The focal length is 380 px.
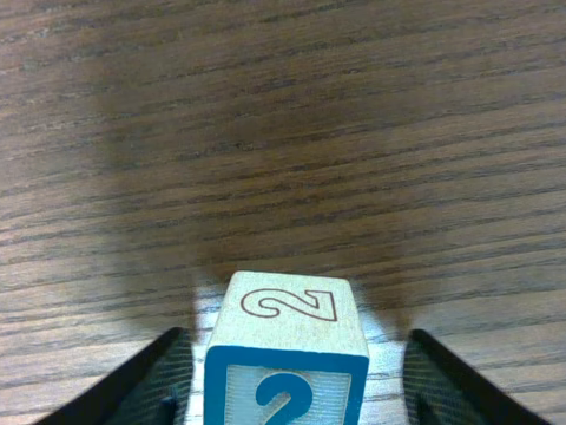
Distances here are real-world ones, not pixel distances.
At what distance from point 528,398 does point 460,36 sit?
10.2cm

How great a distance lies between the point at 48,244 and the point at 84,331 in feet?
0.09

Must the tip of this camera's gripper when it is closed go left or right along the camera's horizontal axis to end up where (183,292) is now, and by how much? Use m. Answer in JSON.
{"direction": "left", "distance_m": 0.028}

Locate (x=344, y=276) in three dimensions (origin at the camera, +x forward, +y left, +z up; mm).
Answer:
(100, -16, -17)

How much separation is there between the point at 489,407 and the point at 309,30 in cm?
7.9

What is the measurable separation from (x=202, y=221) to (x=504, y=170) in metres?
0.07

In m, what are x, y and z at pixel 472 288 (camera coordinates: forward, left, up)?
(0.099, -0.050, -0.020)

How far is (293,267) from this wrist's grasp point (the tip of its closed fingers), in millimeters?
20

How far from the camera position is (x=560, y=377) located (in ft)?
0.35

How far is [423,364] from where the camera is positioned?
3.10 inches

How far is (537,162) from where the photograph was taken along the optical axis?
0.09 meters

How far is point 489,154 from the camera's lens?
0.09 metres

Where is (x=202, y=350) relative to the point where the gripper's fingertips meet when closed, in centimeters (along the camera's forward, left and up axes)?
(1.2, 2.4, -0.5)

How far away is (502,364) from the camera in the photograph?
4.14 inches

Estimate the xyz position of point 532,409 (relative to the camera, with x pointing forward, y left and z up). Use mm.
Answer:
(109, -73, -58)

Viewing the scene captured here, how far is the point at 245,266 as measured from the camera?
100 mm

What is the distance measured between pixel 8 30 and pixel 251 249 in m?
0.07

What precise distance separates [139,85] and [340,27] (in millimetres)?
47

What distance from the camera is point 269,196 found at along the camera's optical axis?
9.4 cm

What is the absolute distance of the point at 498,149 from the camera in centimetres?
8.9

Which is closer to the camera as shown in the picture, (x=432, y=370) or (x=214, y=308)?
(x=432, y=370)

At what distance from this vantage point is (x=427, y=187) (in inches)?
3.63
